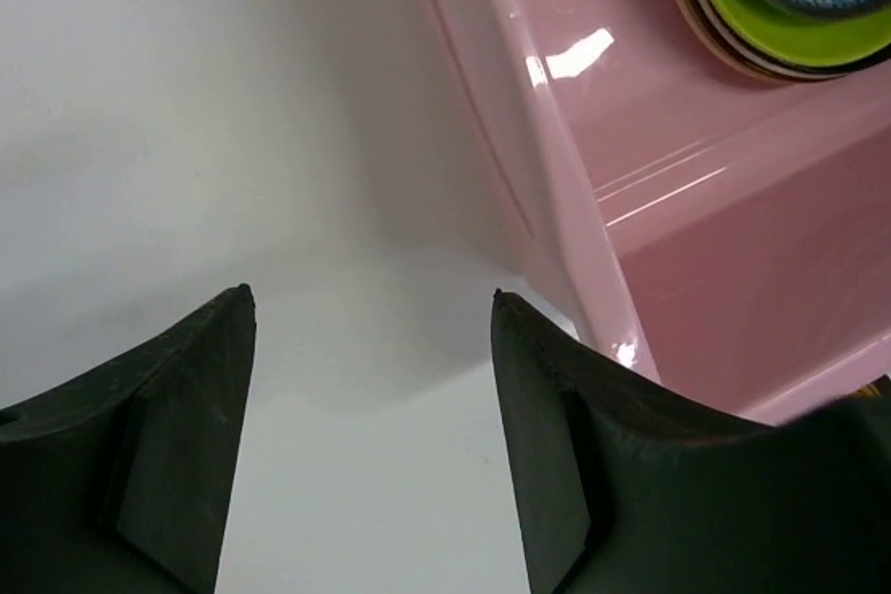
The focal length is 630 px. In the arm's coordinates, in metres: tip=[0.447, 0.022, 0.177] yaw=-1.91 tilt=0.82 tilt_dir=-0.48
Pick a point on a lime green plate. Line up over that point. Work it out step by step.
Lime green plate: at (791, 39)
Where the gripper would land: (339, 244)
Offset right in the picture ≈ 0.215 m
Offset up in the picture ≈ 0.097 m
Picture right, in the arm's axes = (cos(yaw), sin(yaw)) = (cos(-1.91), sin(-1.91)) = (-0.333, -0.943)
Picture up, in the arm's axes = (-sin(yaw), cos(yaw)) = (0.943, -0.333)
Move = offset right × picture right + offset up × picture up = 0.215 × (-0.333, -0.943) + 0.097 × (0.943, -0.333) = (0.020, -0.235) m
Target = tip + move = (0.447, 0.022) + (0.020, -0.235) = (0.467, -0.213) m
Distance to move = √(0.020² + (-0.235)²) = 0.236 m
Lined up already (within 0.02 m)? 0.236 ≥ 0.02, so no
